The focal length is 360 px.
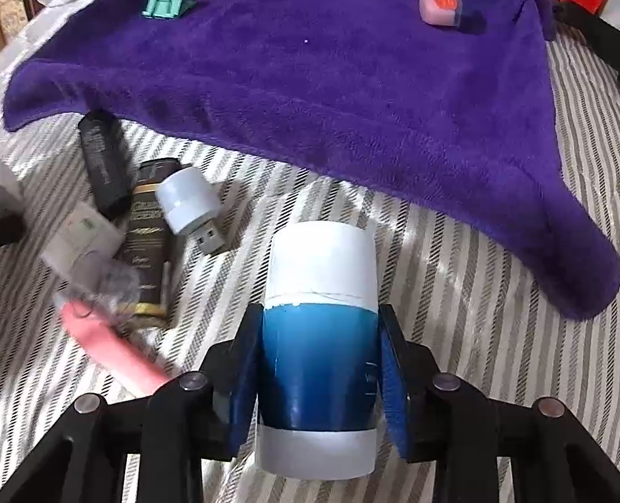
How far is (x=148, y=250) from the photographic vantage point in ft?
0.449

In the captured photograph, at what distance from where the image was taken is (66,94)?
174 millimetres

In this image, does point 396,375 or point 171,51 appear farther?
point 171,51

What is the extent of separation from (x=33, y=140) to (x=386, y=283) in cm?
25.0

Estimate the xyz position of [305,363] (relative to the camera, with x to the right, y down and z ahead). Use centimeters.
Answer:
(-0.1, 2.9, 8.8)

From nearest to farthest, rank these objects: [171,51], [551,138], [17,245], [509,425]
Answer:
[509,425] → [551,138] → [17,245] → [171,51]

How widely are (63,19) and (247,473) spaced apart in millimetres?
465

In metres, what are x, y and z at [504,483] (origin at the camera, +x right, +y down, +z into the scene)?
(0.073, 0.091, 0.100)

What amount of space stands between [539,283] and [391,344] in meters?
0.084

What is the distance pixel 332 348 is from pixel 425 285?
0.060 m

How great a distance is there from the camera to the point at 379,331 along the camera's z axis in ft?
0.331

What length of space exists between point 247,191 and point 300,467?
11.5 cm

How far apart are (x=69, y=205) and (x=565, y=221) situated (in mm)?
231

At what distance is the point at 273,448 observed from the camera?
0.274ft

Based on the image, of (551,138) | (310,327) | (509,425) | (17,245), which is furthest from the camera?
(17,245)

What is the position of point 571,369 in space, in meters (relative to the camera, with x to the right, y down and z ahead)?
(0.107, 0.052, 0.113)

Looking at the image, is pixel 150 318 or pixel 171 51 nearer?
pixel 150 318

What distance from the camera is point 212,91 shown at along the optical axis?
0.132 m

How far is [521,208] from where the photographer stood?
11.1 cm

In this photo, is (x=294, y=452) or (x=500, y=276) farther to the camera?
(x=500, y=276)

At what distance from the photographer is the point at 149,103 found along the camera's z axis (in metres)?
0.150

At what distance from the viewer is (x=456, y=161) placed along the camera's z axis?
4.42 inches

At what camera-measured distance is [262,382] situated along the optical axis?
93mm
